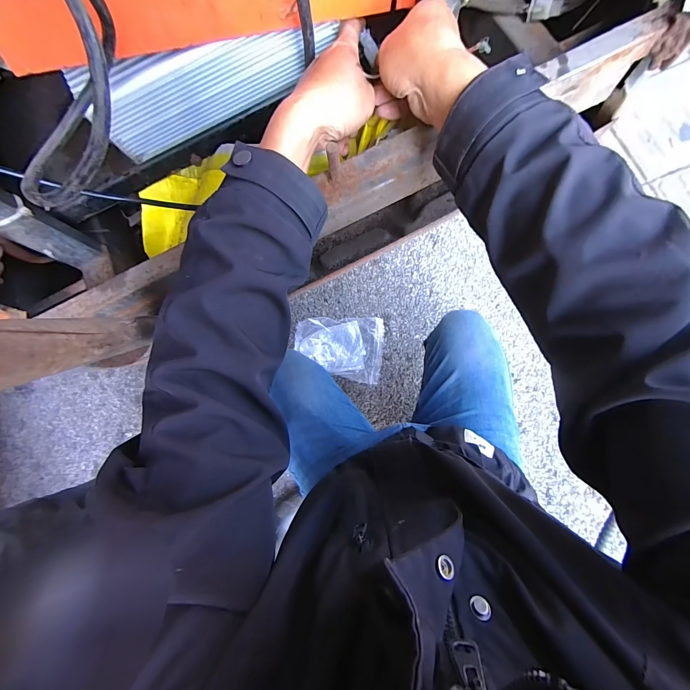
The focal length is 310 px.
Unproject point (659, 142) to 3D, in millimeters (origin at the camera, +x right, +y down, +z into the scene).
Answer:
(913, -587, 898)

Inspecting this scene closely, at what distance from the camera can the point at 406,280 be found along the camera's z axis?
0.916 m

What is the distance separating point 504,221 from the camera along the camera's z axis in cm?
23.0

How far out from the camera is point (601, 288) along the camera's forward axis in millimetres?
190

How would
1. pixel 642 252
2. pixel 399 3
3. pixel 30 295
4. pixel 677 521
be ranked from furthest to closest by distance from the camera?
pixel 30 295 > pixel 399 3 > pixel 642 252 > pixel 677 521

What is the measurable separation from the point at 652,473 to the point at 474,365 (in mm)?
450

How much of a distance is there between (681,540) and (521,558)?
0.075 metres

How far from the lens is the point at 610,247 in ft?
0.599

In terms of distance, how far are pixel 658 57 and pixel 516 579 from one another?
47.9 cm

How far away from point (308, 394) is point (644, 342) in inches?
21.02

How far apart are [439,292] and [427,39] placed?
70.3 centimetres

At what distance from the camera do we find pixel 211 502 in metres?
0.172

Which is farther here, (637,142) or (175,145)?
(637,142)

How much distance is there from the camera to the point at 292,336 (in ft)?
2.998

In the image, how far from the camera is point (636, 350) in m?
0.175

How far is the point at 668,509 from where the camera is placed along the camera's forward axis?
15.0cm

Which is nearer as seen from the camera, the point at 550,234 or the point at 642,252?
the point at 642,252

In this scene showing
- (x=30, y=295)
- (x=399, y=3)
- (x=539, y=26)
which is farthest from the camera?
(x=30, y=295)

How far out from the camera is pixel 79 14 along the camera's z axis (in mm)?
155

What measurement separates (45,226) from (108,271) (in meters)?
0.075

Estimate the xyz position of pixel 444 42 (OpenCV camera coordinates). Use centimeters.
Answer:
(7.2, -21.9, 22.4)

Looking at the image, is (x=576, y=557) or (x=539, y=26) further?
(x=539, y=26)

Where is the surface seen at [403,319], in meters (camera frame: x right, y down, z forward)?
(0.169, -0.073, 0.901)
